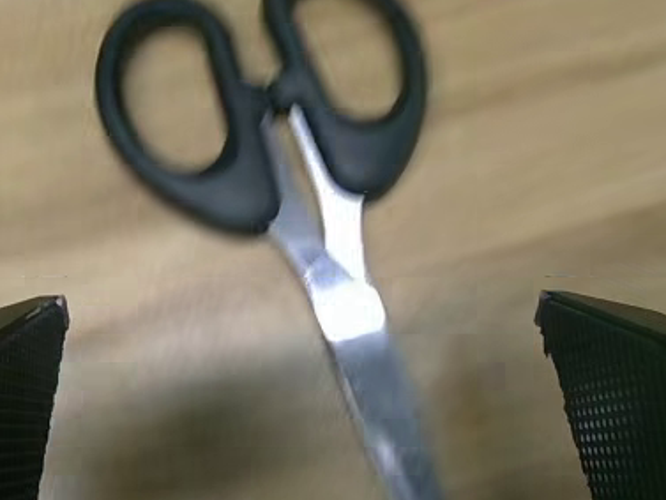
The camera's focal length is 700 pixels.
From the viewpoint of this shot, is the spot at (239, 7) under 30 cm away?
yes
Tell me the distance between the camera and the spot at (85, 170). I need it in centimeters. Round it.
14 cm
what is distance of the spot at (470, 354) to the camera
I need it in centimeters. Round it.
14 cm
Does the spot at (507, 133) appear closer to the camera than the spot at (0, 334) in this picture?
no
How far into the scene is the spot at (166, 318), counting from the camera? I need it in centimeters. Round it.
13 cm
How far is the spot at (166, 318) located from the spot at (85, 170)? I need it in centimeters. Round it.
4 cm
